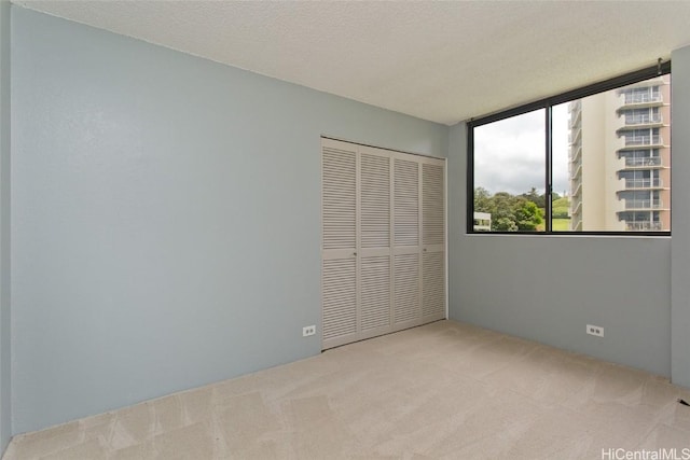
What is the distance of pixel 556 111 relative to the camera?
3346 millimetres

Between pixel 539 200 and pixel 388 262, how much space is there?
1716mm

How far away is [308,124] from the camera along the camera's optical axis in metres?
3.09

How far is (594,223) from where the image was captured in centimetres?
311

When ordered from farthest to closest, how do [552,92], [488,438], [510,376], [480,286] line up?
[480,286]
[552,92]
[510,376]
[488,438]

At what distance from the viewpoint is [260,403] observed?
2.28 metres

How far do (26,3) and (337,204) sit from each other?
2.51 metres

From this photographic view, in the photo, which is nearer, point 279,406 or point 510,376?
point 279,406

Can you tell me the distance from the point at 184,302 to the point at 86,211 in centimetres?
87

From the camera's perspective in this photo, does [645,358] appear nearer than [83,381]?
No

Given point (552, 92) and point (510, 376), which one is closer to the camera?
point (510, 376)

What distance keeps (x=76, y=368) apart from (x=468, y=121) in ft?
14.3

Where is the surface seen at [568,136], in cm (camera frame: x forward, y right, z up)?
(327, 220, 92)

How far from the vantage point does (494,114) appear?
151 inches

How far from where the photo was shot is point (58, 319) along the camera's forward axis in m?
2.04

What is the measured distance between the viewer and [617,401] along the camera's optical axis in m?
2.27

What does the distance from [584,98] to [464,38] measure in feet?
5.63

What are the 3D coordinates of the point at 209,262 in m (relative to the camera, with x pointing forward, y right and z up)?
(2.56, -1.04, -0.25)

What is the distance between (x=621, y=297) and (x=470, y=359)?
1381 mm

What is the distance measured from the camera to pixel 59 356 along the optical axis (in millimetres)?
2039

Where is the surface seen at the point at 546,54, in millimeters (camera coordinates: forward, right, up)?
(2506, 1515, 1324)

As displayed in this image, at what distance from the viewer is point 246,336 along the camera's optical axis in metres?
2.73

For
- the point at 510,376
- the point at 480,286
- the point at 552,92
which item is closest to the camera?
the point at 510,376
